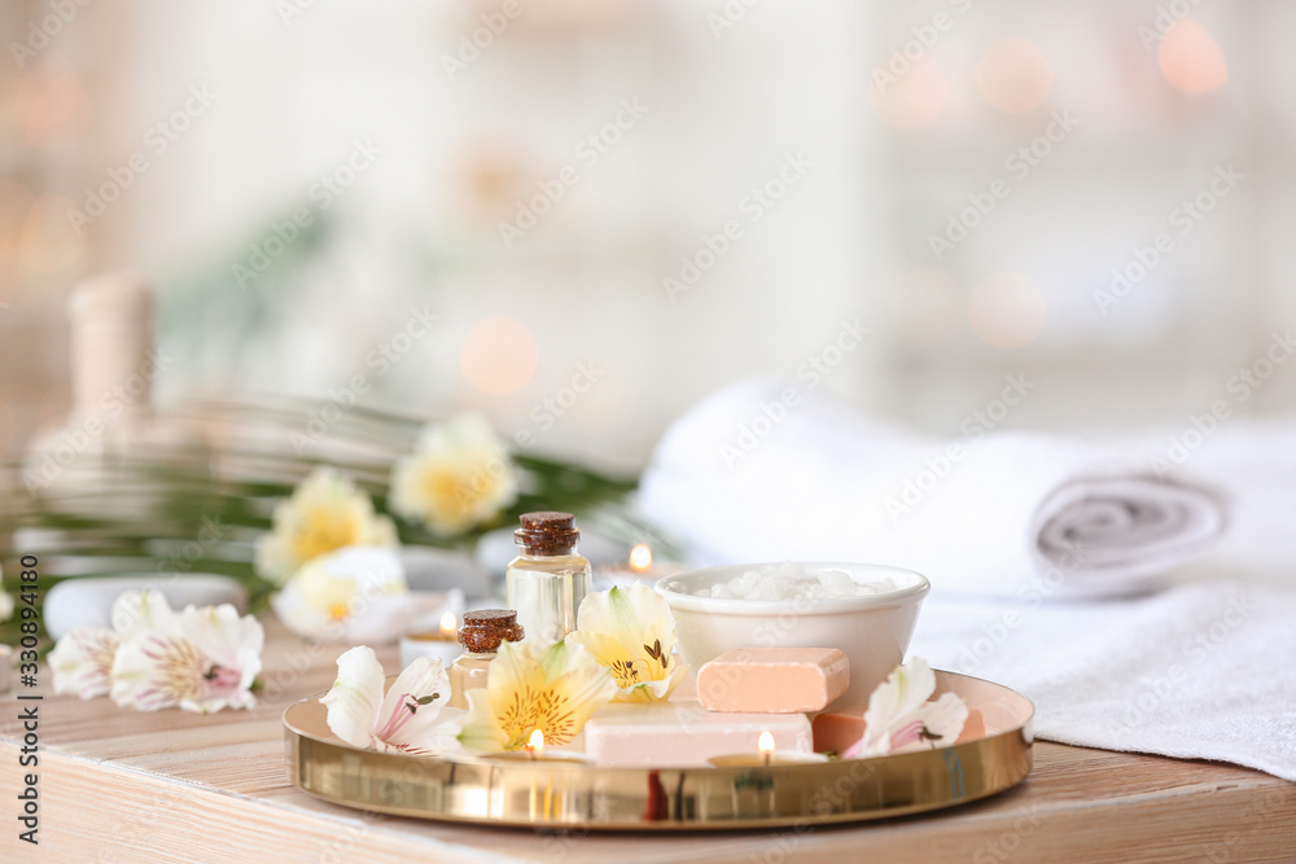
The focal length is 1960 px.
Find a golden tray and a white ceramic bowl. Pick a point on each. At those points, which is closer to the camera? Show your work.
Golden tray: at (668, 785), depth ~ 68.0 cm
White ceramic bowl: at (800, 619), depth ~ 75.2 cm
Depths: 68.0 < 75.2
Closer: golden tray
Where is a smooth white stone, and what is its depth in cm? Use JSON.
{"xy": [109, 588], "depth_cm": 100.2}
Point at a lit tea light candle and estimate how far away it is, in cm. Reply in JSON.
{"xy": [766, 757], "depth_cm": 70.4}
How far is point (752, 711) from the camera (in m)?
0.73
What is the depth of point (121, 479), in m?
1.23
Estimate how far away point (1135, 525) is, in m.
1.16
